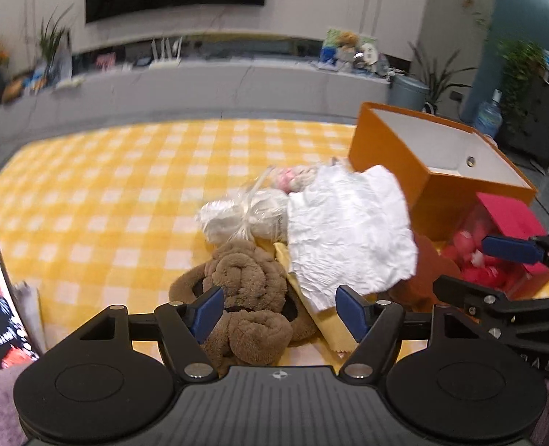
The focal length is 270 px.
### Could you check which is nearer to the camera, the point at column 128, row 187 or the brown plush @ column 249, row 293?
The brown plush @ column 249, row 293

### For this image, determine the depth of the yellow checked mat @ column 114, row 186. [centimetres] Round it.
36 centimetres

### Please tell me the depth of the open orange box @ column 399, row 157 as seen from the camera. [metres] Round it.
0.31 metres

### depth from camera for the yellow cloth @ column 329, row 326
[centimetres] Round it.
22 centimetres

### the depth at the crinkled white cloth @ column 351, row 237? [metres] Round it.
0.23 metres

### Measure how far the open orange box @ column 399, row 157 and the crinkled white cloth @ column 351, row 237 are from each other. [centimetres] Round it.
16 centimetres

